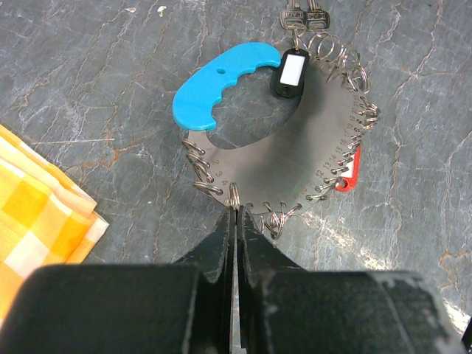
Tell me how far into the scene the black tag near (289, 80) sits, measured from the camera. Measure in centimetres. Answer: 23 cm from the camera.
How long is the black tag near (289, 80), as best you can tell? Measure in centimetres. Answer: Estimated 4 cm.
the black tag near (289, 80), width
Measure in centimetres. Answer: Somewhere near 2 cm.
